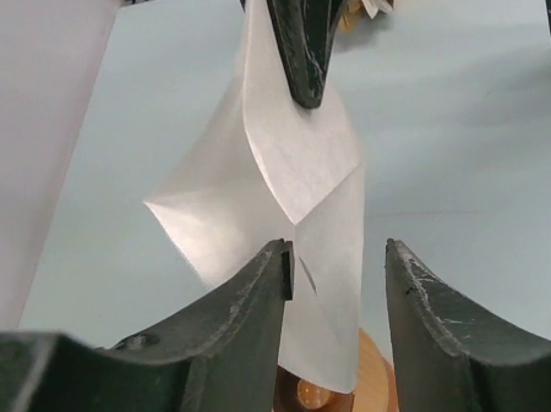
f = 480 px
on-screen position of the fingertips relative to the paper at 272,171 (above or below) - Below.
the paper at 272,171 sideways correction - Left by 1.8 cm.
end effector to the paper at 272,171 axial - 1.2 cm.
